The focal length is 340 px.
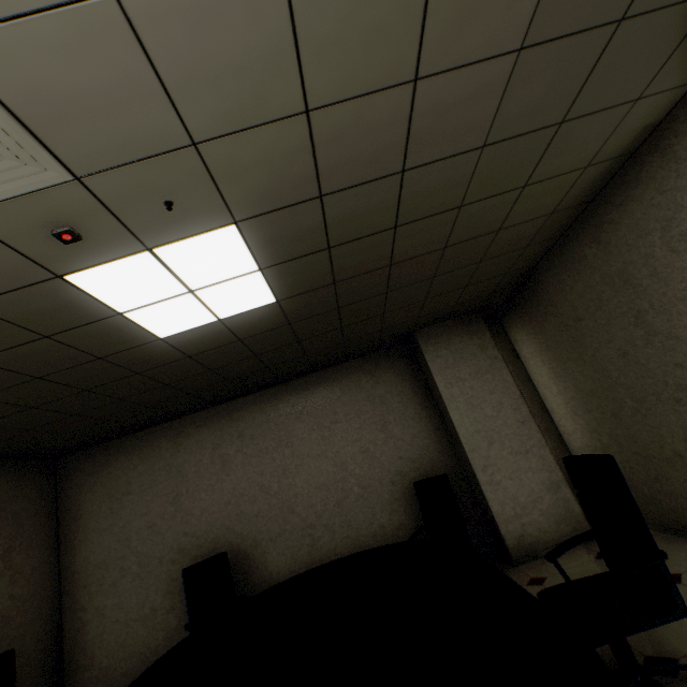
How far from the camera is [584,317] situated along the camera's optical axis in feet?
11.7

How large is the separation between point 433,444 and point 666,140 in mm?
3778

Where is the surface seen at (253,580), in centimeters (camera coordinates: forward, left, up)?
(430, 112, -296)

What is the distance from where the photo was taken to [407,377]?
5.04 meters

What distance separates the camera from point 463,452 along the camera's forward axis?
14.4ft

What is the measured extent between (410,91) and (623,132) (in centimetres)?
177

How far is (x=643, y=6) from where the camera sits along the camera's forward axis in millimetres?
1542

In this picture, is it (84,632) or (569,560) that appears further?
(84,632)

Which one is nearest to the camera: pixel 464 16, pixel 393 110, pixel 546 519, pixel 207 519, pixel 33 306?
pixel 464 16

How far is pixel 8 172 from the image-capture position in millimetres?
1321

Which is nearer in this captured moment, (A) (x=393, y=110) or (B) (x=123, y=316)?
(A) (x=393, y=110)

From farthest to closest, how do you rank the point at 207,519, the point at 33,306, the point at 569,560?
the point at 207,519
the point at 569,560
the point at 33,306

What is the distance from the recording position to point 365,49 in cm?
134

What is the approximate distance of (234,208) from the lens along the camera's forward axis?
1.84 meters

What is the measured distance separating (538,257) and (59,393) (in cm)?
500

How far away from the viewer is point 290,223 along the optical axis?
2080 mm

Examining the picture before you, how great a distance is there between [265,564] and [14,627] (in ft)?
8.80

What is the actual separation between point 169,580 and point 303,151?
17.0 ft

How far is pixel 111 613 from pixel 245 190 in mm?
5393

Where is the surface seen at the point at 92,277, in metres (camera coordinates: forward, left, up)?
(1.96, 1.43, 0.38)

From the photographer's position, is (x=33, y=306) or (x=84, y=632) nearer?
(x=33, y=306)

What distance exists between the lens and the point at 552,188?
265 centimetres

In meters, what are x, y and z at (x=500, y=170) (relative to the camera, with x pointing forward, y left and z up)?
(2.25, -1.03, 1.14)
